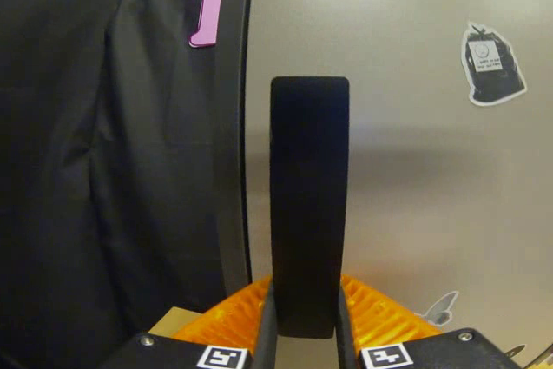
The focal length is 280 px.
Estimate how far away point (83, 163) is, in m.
0.77
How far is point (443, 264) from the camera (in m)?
0.15
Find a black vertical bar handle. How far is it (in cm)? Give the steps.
Pixel: (308, 126)
Opposite edges: (271, 206), (345, 207)
Apparent size = sqrt((345 - 271)^2 + (207 - 206)^2) = 74 px
Physical size: about 2.7 cm
Depth = focal length * physical size / apparent size = 280 * 2.7 / 74 = 10.2 cm
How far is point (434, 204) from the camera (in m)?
0.15
